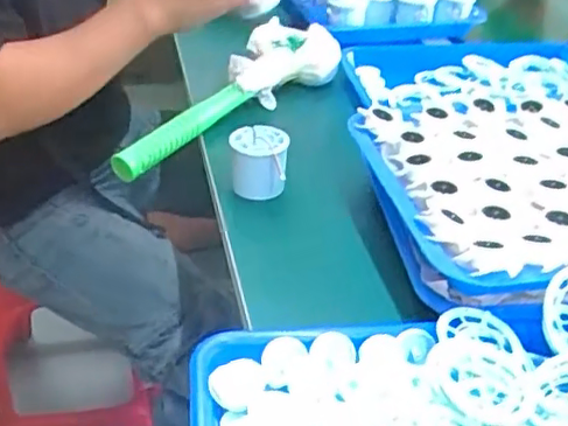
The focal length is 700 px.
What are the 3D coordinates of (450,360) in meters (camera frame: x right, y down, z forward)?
(0.106, 0.093, 0.451)

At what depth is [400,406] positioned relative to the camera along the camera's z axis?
429 millimetres

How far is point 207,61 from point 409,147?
0.560 meters

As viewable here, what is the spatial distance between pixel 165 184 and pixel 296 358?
700 millimetres

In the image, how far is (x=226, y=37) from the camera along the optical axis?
1018 mm

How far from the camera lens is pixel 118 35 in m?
0.724

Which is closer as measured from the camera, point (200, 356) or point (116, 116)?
point (200, 356)

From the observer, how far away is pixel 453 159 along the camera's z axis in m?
0.586

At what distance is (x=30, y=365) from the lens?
148.4 cm

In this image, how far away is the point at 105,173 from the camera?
962 millimetres

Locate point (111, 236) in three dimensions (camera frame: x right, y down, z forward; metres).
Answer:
(-0.233, 0.031, 0.937)

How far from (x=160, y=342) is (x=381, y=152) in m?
0.398

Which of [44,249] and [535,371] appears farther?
[44,249]

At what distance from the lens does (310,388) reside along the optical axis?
446 millimetres

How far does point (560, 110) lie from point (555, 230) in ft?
0.635

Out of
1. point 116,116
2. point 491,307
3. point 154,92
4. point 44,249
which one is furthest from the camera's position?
point 154,92

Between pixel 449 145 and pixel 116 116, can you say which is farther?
pixel 116 116

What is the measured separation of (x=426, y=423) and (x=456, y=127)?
306 millimetres

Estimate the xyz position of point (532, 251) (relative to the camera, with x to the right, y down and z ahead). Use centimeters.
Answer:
(17.1, 2.7, 49.1)

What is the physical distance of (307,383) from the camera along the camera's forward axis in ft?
1.477

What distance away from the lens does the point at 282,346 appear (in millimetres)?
471

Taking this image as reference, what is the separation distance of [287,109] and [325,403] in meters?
0.492

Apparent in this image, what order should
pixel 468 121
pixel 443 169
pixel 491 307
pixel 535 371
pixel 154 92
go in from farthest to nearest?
pixel 154 92, pixel 468 121, pixel 443 169, pixel 491 307, pixel 535 371
